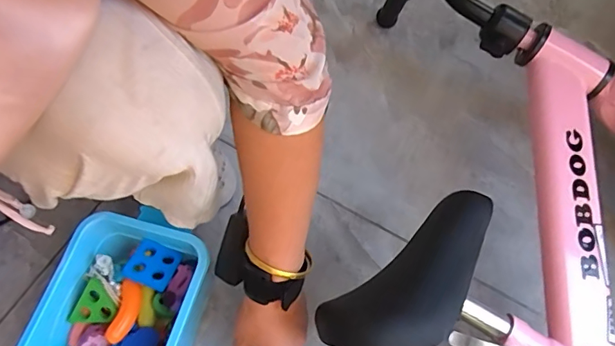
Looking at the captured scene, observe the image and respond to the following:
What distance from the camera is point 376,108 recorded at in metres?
0.638

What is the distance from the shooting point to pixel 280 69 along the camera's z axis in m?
0.297

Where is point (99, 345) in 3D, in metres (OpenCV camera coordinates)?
(-0.210, 0.174, 0.472)

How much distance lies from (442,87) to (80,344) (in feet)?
1.766

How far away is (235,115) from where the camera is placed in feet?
1.100

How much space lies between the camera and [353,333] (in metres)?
0.364

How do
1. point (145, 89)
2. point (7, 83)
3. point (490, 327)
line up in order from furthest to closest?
point (490, 327)
point (145, 89)
point (7, 83)

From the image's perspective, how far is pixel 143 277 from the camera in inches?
18.72

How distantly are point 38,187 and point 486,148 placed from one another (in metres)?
0.504

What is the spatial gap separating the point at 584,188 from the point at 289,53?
337 mm

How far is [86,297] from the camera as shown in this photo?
48.1 centimetres

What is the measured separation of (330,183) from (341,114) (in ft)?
0.340

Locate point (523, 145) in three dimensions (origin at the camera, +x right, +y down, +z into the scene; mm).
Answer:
(278, -35, 601)

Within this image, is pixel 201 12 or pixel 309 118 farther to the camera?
pixel 309 118

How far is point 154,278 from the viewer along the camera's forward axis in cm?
47.5

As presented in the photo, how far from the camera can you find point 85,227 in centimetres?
48.1

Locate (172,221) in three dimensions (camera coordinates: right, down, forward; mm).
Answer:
(-136, 49, 469)

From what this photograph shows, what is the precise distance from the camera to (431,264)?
1.307 ft

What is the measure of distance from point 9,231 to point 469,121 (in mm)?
613

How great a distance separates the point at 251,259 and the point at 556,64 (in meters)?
0.373

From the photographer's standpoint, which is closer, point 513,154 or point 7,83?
point 7,83

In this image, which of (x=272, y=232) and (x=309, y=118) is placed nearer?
(x=309, y=118)

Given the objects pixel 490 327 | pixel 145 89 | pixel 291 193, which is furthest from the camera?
pixel 490 327
